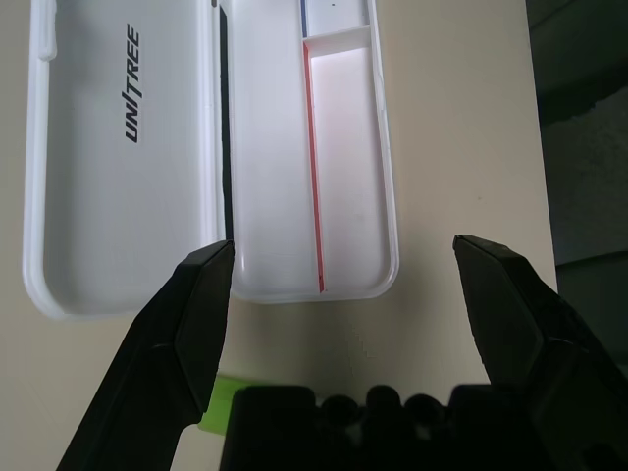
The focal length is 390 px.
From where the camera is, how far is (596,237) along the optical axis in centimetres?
74.9

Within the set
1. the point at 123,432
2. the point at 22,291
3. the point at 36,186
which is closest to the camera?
the point at 123,432

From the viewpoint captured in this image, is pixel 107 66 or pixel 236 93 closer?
pixel 107 66

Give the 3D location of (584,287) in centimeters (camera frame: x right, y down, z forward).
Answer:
(22.6, 4.3, 32.1)

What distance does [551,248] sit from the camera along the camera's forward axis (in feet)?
0.56

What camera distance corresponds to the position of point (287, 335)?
191 millimetres

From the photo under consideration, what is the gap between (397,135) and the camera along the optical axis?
19.5 centimetres

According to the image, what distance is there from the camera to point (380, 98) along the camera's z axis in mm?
193

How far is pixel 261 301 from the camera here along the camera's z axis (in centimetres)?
19.4

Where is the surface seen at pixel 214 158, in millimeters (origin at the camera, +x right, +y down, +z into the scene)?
(-52, -41, 201)

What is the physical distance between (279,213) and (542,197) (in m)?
0.12

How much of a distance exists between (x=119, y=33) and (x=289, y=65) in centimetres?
8.5

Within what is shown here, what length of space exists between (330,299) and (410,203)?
0.06 m

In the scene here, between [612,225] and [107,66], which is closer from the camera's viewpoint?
[107,66]

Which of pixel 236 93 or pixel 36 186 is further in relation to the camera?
pixel 236 93

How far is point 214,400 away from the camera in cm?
19.2

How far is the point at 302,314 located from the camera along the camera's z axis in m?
0.19

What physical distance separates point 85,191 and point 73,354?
123 mm

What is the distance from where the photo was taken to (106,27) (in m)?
0.16

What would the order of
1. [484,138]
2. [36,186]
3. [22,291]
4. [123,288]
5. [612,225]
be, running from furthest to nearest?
[612,225] > [22,291] > [484,138] > [123,288] > [36,186]

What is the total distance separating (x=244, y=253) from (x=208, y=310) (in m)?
0.10

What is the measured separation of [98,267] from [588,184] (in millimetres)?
879

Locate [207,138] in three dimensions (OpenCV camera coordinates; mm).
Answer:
(-56, -51, 201)
